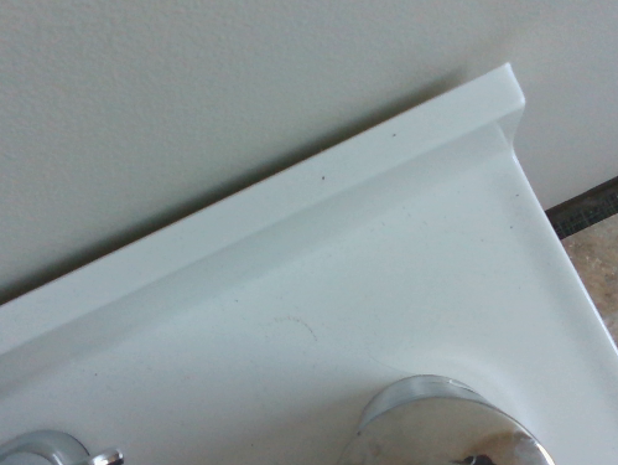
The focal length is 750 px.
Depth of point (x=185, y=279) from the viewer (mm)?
303 mm
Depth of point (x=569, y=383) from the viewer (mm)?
315 mm
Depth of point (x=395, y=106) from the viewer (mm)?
292 mm
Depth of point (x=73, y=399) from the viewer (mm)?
332 mm
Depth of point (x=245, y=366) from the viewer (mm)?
327 mm
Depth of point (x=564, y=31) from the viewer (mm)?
295 mm
